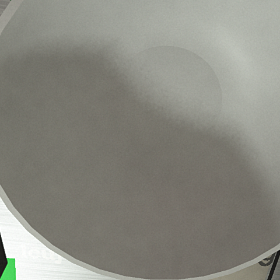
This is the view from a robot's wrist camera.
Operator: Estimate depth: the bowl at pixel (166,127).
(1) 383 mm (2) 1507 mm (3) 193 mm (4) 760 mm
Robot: (3)
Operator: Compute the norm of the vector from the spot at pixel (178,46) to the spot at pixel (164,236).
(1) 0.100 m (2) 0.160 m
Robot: (1)
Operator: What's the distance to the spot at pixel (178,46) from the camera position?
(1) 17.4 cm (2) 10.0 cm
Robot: (1)
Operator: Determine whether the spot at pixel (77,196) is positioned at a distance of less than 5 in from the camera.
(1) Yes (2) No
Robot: (2)
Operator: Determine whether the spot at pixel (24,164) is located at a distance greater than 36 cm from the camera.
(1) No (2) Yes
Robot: (1)
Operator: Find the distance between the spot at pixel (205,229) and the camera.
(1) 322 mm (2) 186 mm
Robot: (2)
